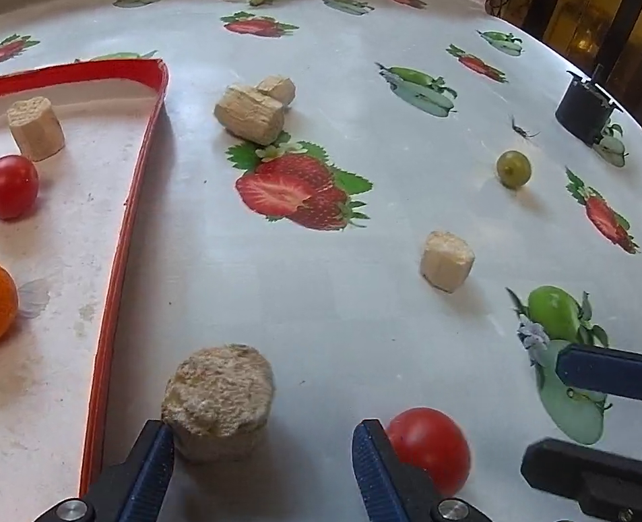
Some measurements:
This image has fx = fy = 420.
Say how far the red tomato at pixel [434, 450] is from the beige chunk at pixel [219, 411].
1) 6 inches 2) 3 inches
2)

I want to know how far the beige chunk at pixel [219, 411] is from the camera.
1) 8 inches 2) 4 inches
2)

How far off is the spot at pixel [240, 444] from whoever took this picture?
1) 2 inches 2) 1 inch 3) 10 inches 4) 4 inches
4)

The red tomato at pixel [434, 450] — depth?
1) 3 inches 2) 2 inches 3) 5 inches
3)

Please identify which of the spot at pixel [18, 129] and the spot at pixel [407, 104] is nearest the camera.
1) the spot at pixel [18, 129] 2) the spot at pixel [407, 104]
1)

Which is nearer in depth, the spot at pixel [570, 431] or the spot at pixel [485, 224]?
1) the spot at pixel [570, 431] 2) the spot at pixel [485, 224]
1)

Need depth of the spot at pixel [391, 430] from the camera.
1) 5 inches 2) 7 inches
1)

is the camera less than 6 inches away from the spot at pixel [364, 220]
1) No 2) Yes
1)

